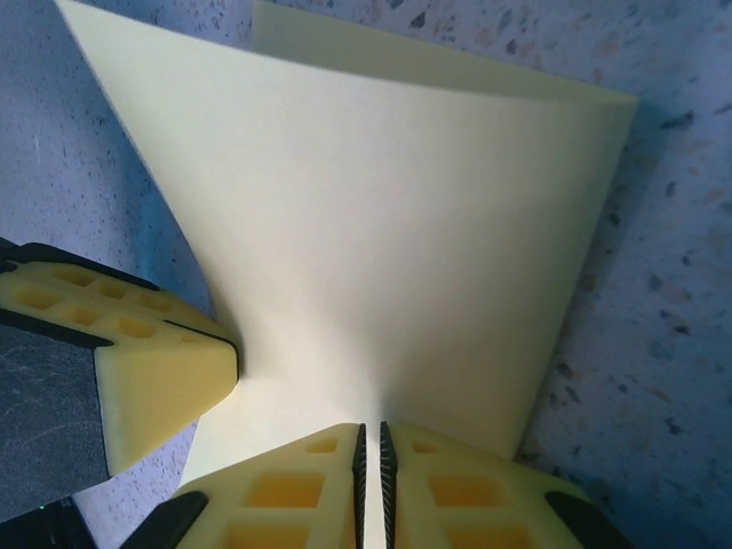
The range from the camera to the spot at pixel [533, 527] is 5 centimetres.
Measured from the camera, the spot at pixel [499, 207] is 7 centimetres away.
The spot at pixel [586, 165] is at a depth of 6 centimetres.
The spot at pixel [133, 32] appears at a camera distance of 15 centimetres.
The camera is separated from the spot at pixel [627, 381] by 6 centimetres.
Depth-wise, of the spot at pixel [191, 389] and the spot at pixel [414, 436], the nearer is the spot at pixel [414, 436].
